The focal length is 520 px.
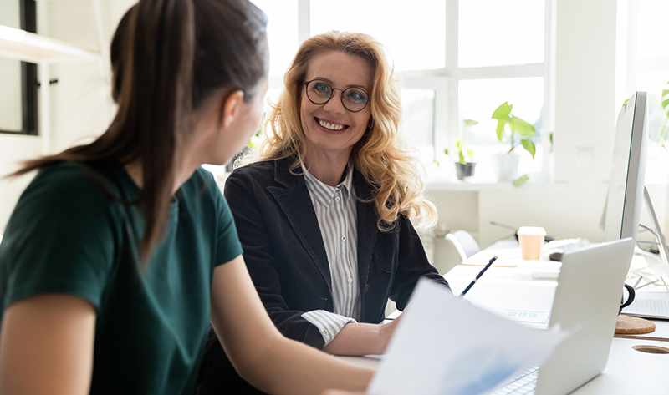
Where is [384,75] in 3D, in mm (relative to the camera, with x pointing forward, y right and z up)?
(1519, 145, 356)

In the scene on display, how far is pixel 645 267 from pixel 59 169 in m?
2.10

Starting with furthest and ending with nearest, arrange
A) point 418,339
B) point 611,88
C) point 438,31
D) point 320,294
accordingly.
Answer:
point 438,31
point 611,88
point 320,294
point 418,339

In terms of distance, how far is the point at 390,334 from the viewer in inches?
42.9

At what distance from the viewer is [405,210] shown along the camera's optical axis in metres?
1.59

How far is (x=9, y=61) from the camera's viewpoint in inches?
136

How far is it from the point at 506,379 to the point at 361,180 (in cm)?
108

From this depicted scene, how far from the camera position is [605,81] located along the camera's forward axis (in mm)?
3082

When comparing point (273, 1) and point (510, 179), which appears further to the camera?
point (273, 1)

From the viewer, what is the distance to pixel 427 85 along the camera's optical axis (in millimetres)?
3639

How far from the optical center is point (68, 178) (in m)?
0.59

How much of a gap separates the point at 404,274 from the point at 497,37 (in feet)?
8.52

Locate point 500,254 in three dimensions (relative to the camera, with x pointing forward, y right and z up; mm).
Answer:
(2549, 812, -278)

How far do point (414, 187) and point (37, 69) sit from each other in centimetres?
316

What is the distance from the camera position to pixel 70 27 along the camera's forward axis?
3.79 m

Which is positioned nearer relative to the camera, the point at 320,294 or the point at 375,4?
the point at 320,294

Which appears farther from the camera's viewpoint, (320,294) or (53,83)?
(53,83)

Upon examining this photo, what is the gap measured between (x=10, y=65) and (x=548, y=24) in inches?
140

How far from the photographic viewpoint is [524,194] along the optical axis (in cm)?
328

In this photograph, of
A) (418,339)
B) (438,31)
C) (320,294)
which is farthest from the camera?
(438,31)

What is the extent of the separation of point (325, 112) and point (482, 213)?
2156mm

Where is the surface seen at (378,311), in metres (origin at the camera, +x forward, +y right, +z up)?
(1.48, 0.12, -0.32)

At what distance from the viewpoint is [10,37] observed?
2490 millimetres
